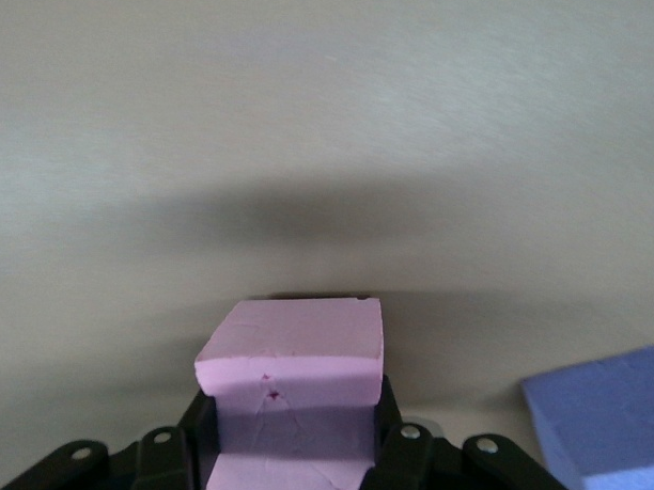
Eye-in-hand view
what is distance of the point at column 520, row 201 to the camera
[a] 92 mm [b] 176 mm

[b] 176 mm

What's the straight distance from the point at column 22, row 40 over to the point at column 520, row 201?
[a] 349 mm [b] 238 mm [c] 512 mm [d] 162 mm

[b] 238 mm

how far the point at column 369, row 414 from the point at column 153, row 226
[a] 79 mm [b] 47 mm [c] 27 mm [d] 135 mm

[d] 135 mm

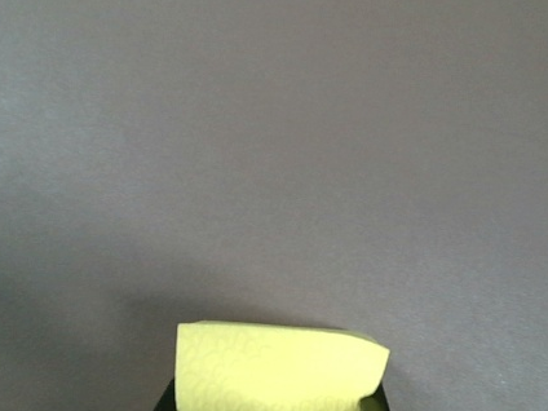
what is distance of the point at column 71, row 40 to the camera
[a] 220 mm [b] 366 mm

[a] 220 mm

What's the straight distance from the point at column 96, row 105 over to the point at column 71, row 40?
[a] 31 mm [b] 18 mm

[a] 31 mm

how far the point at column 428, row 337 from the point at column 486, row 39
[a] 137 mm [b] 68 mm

[a] 137 mm

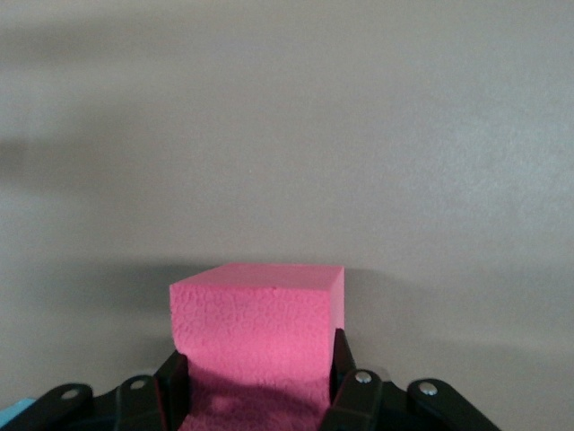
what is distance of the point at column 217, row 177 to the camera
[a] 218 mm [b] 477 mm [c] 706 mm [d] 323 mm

[a] 218 mm

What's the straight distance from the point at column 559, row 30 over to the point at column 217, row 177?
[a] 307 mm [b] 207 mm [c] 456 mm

[b] 207 mm

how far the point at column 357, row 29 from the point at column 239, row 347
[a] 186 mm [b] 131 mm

[a] 186 mm

